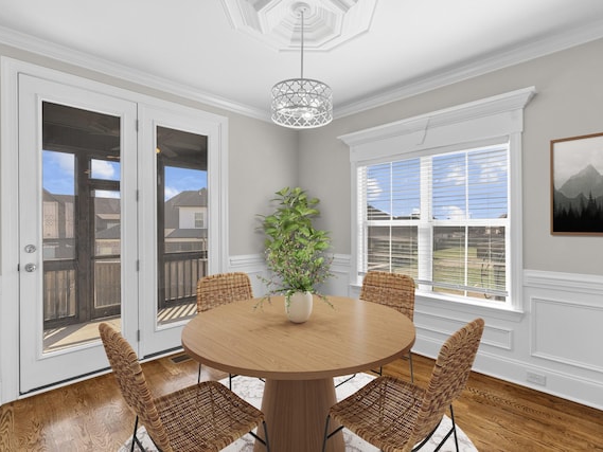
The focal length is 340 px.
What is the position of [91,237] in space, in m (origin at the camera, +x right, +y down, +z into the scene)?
(-1.85, 0.10, 3.10)

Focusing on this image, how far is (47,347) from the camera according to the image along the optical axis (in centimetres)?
289

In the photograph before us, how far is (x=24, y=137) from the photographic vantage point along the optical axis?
2761 mm

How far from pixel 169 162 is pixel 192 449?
288 centimetres

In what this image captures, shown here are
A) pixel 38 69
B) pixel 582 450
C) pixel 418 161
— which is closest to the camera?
pixel 582 450

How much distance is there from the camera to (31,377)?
9.13 ft

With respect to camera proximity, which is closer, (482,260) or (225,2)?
(225,2)

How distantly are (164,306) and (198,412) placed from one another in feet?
7.18

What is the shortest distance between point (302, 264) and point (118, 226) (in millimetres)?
2168

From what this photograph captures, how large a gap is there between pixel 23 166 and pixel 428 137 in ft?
11.5

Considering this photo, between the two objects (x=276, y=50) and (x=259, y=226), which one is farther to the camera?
(x=259, y=226)

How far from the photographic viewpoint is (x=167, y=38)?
2.72 m

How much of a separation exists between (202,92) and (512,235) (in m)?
3.37

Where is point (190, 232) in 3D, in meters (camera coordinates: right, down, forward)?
(-1.20, 0.07, 3.74)

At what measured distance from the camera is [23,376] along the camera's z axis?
275cm

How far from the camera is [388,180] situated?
12.3 ft

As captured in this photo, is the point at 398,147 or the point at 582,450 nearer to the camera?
the point at 582,450

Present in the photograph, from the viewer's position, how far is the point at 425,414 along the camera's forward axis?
1217 millimetres

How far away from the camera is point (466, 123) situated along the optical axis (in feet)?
10.0

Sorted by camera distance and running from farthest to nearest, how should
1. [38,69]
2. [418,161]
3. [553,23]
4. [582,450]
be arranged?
[418,161]
[38,69]
[553,23]
[582,450]

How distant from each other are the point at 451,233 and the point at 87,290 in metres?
3.36

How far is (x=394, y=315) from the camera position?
2028 mm

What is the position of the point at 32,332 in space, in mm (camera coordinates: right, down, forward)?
(-2127, 848, 2801)
